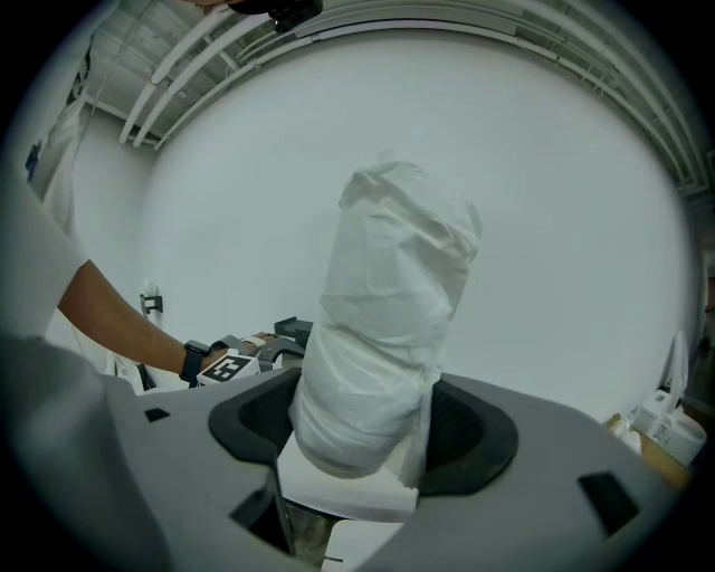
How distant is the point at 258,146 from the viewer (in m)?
0.488

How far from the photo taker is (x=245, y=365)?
0.668ft

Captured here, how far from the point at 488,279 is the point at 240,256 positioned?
2.374 feet

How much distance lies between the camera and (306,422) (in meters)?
0.078

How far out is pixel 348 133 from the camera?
419 millimetres

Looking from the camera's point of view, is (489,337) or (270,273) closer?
(489,337)

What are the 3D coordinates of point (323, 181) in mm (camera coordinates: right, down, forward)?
(-102, -295, 436)

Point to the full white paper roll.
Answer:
(392, 302)

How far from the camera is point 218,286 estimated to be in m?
0.512

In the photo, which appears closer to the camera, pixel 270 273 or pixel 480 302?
pixel 480 302

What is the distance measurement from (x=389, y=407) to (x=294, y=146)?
69.3cm

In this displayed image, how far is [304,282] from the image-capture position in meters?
0.444

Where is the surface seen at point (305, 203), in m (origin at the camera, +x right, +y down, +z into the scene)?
(-0.154, -0.231, 0.447)

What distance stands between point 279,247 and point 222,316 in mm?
346

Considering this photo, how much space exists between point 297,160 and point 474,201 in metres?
0.533

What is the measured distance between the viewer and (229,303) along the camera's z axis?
50.0 cm

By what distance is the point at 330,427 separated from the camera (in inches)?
2.91
